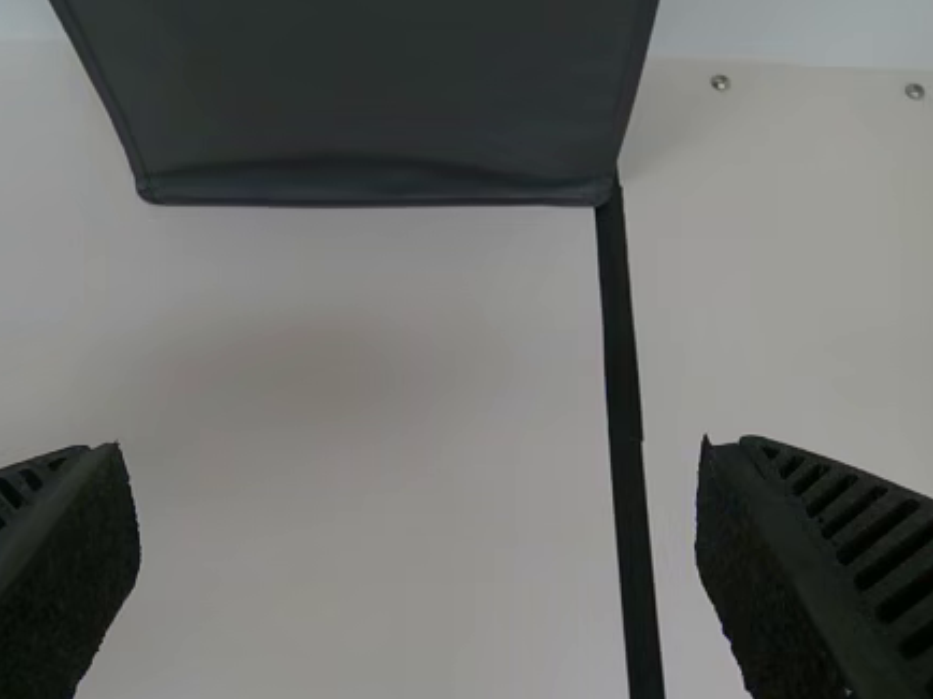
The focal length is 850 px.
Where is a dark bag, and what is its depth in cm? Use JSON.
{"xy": [338, 50], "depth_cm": 41.6}
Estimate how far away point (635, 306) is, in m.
0.51
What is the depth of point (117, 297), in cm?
49.5
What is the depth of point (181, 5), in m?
0.39
